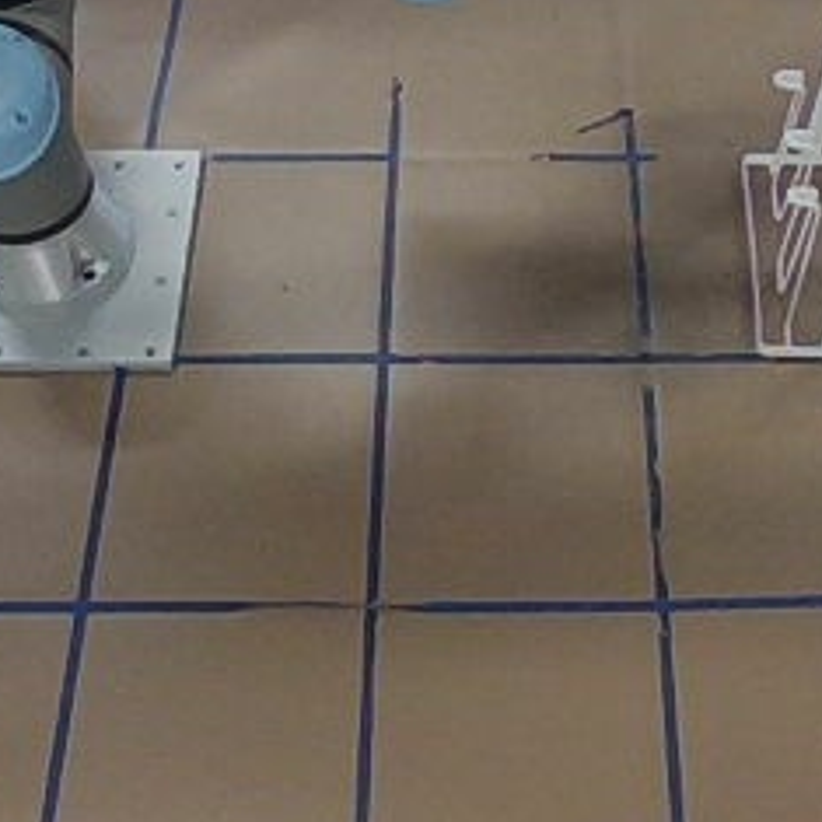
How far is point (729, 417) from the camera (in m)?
1.149
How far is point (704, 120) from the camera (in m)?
1.315
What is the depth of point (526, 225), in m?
1.257
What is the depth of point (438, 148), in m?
1.304
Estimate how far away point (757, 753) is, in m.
0.998
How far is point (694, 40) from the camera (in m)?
1.375
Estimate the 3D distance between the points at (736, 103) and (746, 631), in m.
0.575
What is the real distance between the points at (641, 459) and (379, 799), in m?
0.361
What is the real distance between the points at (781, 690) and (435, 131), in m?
0.651
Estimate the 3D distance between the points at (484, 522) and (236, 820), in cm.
30.9
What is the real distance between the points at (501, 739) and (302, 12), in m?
0.821
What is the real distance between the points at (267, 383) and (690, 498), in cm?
39.3
